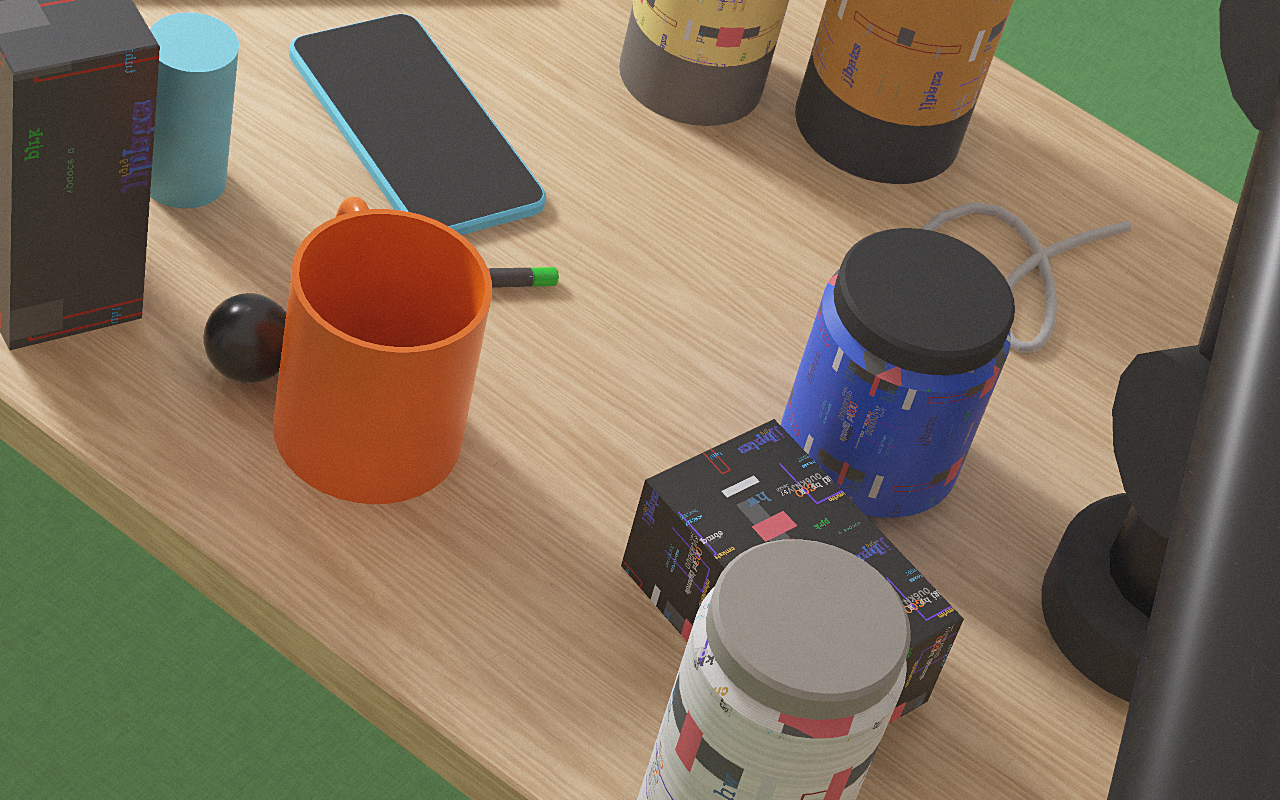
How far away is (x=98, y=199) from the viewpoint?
112.6 centimetres

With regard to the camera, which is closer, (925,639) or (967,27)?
(925,639)

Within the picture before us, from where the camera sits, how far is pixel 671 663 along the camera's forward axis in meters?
1.119

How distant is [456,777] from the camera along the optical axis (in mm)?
1086

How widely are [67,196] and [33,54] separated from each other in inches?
2.98

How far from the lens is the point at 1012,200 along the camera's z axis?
136.0 cm

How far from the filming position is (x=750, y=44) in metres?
1.322

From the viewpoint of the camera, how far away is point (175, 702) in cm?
197.1

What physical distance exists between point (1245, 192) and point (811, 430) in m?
0.238

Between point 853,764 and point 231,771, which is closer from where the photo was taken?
point 853,764

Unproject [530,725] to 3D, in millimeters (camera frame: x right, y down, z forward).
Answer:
(-45, 133, 1084)

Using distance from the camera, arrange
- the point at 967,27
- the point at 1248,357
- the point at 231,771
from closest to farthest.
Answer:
the point at 1248,357 < the point at 967,27 < the point at 231,771

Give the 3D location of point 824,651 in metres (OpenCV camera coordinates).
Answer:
(0.066, 0.089, 0.947)

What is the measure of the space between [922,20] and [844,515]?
0.937 feet

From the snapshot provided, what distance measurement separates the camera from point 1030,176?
1.376m

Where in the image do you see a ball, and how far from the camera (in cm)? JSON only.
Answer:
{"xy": [246, 337], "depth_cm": 115.3}

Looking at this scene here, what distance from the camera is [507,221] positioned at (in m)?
1.278

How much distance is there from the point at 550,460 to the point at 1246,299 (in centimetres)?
37.1
